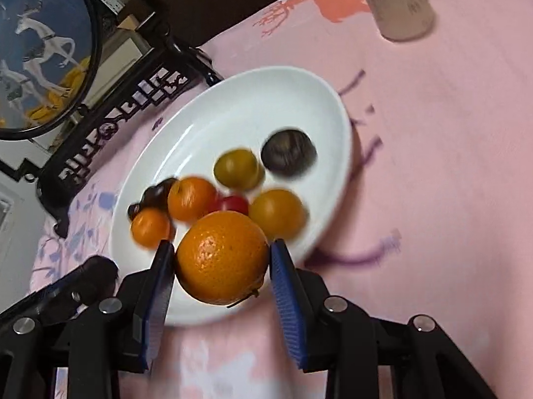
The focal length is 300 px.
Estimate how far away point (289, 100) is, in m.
0.276
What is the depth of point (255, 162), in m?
0.244
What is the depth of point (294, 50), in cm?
34.4
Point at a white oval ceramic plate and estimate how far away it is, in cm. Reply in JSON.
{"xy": [251, 104], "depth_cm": 31.3}
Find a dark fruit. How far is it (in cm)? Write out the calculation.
Position in the image: (290, 151)
Endpoints: (270, 171), (306, 135)
Size in the image = √((306 − 270)² + (171 − 135)²) = 51 px
Actual size ≈ 3.9 cm
Distance = focal length × actual size / size in the image = 300 × 3.9 / 51 = 22.9 cm
